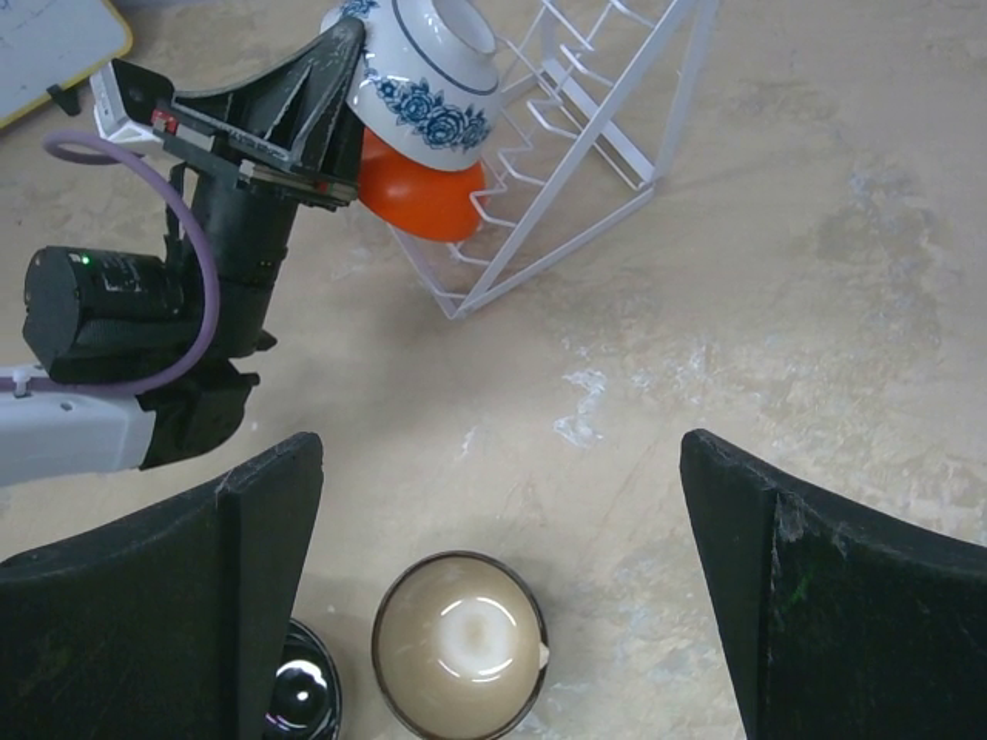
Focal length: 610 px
> Is the patterned bowl seen at <426, 84> on the left or right of the gripper as seen in the photo?
Left.
> Is the orange bowl seen at <423, 201> on the left or right of the gripper as seen in the photo?
Left.
> Is the tan bowl seen at <460, 639> on the left or right of the gripper as seen in the photo?
Left.
> How far in front of the tool tip does the patterned bowl seen at <426, 84> sit along the gripper's axis, ignoring sideways offset? In inches, please.
9.6 inches.
> How far does the orange bowl seen at <423, 201> lie from the point of view of this shot? In inches, please.
15.7 inches.
> Estimate how far from the lens the tan bowl seen at <460, 639> is. In inches, please.
16.5 inches.
